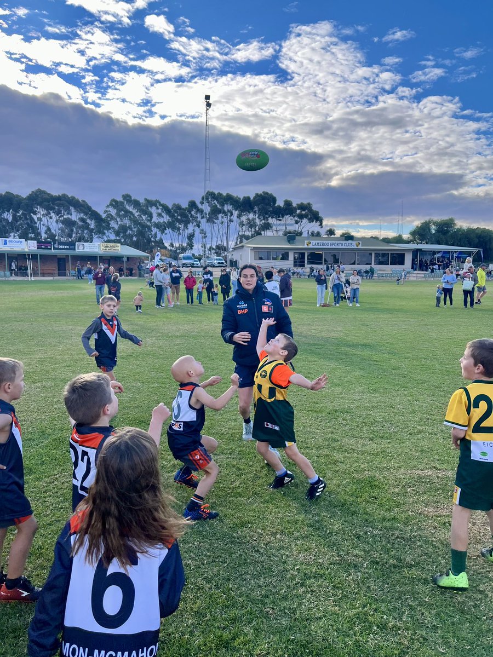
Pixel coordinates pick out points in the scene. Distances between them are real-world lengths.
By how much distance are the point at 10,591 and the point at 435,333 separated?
1345cm

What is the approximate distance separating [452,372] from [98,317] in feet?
23.9

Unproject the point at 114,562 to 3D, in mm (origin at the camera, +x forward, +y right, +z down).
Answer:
(1530, -501, 886)

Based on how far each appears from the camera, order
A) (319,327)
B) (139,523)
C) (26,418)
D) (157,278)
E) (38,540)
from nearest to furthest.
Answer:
(139,523) → (38,540) → (26,418) → (319,327) → (157,278)

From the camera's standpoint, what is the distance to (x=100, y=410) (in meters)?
2.63

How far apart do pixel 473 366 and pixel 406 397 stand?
446 centimetres

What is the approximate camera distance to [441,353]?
10547 mm

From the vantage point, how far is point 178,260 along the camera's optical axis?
76688 mm

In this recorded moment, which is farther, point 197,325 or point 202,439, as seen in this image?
point 197,325

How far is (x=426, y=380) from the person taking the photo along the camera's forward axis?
8133 millimetres

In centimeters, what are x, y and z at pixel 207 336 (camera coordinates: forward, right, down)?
(1282, -124, 27)

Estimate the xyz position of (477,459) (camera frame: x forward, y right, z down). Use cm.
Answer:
(289, 165, 94)

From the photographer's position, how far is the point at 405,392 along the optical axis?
7.41 metres

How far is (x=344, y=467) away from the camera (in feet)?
15.4

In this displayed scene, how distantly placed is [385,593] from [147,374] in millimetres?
6636

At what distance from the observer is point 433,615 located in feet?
8.92

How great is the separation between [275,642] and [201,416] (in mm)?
1831

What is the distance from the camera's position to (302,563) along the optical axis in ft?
10.5

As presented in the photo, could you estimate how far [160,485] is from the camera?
165 centimetres

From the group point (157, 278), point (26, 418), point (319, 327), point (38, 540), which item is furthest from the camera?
point (157, 278)

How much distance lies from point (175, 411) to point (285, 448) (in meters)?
1.17

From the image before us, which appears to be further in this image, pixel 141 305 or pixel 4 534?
pixel 141 305

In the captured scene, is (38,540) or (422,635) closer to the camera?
(422,635)
